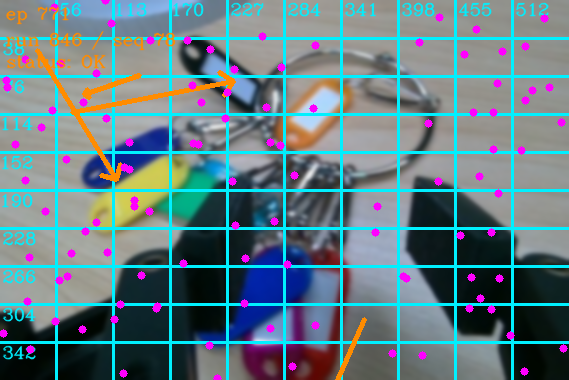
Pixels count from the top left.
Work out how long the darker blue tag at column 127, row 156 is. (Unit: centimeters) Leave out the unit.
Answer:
4.4
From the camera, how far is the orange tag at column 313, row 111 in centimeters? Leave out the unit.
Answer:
17.4
